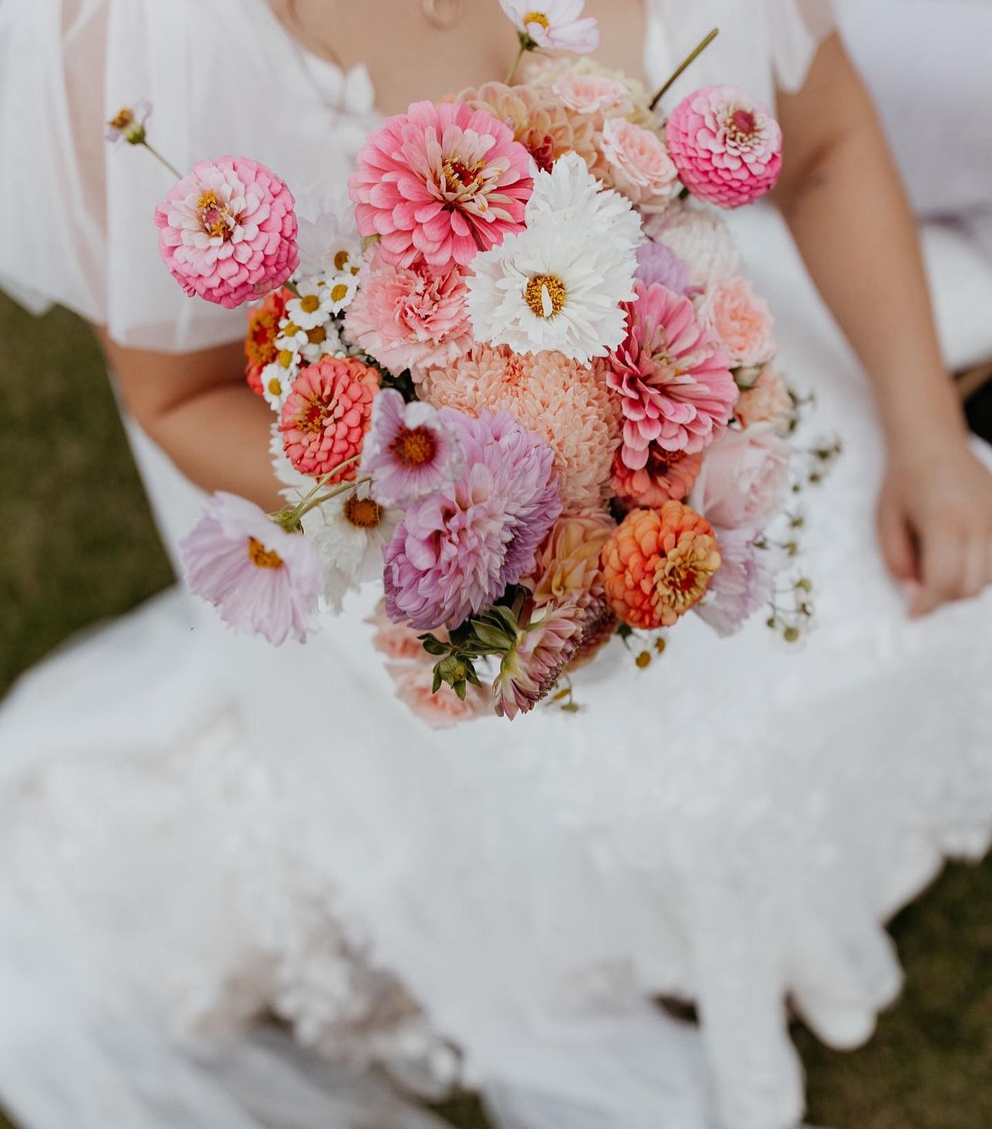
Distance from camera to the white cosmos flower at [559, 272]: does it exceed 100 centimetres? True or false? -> false
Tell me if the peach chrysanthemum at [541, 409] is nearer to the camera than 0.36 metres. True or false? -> false
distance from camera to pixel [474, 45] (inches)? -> 39.0 inches
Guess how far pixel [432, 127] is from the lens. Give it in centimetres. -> 72.3 centimetres
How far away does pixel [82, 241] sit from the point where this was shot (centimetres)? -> 97.6 centimetres
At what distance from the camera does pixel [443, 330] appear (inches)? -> 28.8 inches
